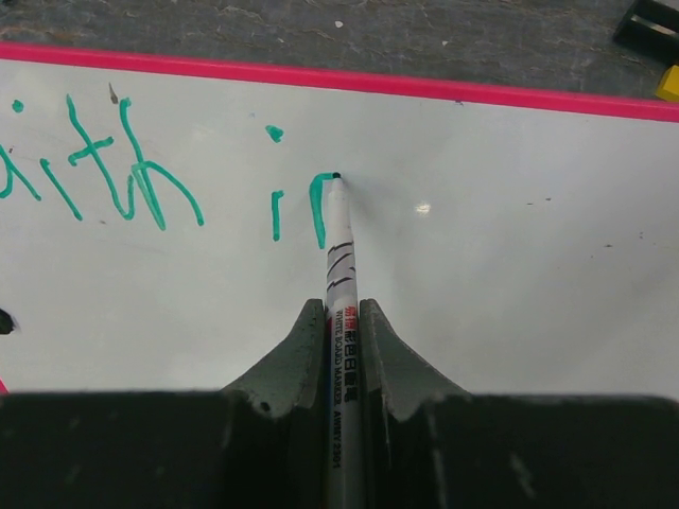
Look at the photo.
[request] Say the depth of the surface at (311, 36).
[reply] 42.1 cm.
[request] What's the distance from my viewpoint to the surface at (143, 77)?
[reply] 16.8 cm.
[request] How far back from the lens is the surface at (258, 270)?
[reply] 21.5 cm.
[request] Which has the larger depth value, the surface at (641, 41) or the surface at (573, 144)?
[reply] The surface at (641, 41).
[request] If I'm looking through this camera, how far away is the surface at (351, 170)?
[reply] 17.5 cm.
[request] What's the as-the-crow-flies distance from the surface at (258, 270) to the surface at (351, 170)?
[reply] 7.0 cm.
